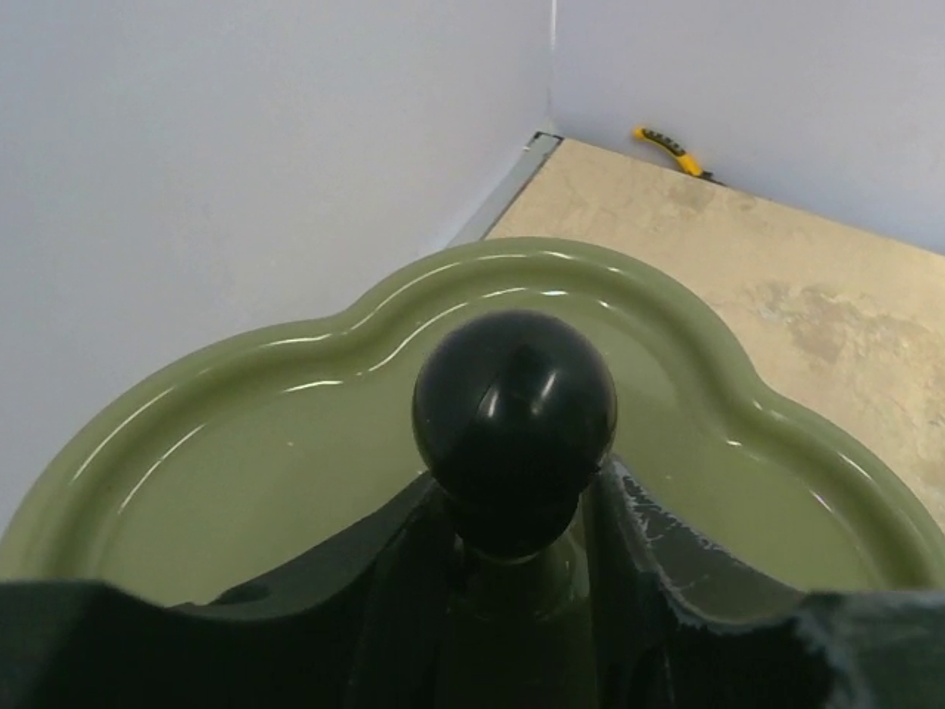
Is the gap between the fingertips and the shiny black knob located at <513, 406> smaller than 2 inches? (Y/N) N.
